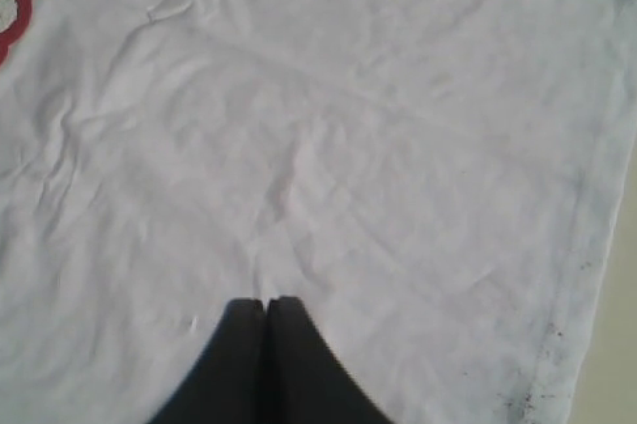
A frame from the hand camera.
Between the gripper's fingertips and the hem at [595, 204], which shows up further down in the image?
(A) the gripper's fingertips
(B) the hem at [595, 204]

A

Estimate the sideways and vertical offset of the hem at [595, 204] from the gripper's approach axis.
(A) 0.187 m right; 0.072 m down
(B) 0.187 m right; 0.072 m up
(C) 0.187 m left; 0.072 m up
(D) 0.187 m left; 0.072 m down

A

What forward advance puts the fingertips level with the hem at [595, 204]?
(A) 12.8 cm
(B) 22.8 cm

B

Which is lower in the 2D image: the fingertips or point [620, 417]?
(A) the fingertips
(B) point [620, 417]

B

